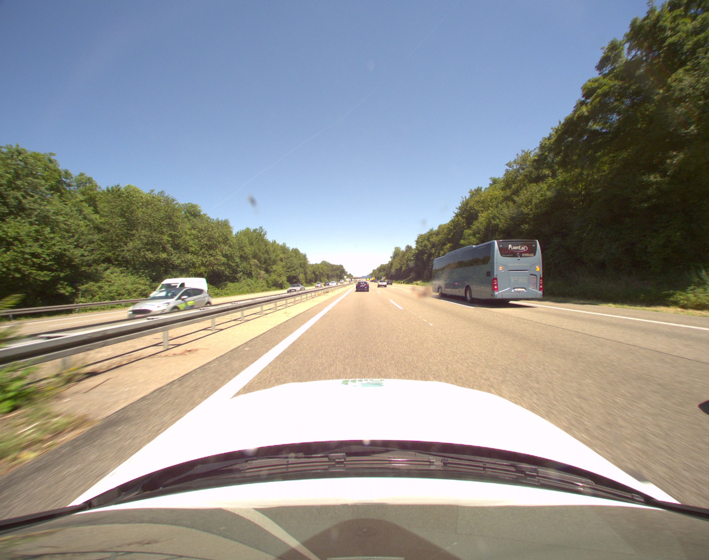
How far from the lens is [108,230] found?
105 feet

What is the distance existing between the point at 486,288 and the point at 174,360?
1382 centimetres

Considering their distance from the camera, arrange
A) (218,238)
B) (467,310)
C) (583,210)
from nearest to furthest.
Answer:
1. (467,310)
2. (583,210)
3. (218,238)

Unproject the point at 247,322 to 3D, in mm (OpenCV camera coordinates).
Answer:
(-4105, 1574, 9689)

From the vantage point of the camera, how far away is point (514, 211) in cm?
2876

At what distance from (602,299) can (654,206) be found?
6.54 meters

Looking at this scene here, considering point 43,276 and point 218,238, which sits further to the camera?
point 218,238

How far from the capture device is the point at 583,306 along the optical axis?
13.3 metres

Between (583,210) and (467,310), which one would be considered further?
(583,210)

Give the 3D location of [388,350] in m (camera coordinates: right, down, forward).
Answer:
(0.60, 1.51, 5.57)

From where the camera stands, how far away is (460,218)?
4462cm

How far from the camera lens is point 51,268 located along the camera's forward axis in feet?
78.7

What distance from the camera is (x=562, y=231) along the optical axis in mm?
23042

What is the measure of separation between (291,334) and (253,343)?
4.13ft

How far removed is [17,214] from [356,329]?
35.8 meters

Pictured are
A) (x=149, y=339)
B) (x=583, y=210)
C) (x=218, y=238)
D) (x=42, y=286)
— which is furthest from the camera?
(x=218, y=238)

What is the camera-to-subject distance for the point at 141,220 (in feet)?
112

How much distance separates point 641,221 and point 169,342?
24320 mm

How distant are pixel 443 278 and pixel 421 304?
7226 millimetres

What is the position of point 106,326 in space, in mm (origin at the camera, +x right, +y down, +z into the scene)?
(-4979, 924, 5222)

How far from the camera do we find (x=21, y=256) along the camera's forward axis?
66.5ft

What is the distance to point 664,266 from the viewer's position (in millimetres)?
15644
